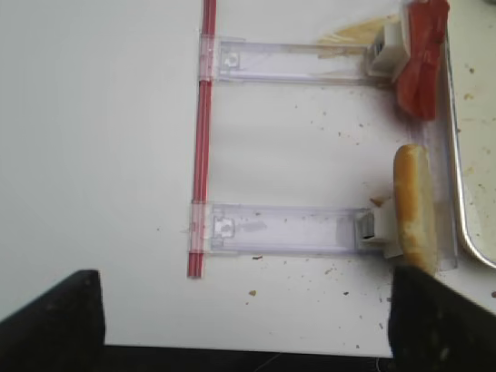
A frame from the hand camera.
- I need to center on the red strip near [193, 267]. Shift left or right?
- From what I can see, left.
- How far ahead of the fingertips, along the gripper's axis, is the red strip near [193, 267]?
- I'd say 0.177 m.
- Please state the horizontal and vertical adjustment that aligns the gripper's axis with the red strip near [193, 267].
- Move 0.036 m to the left and 0.094 m down.
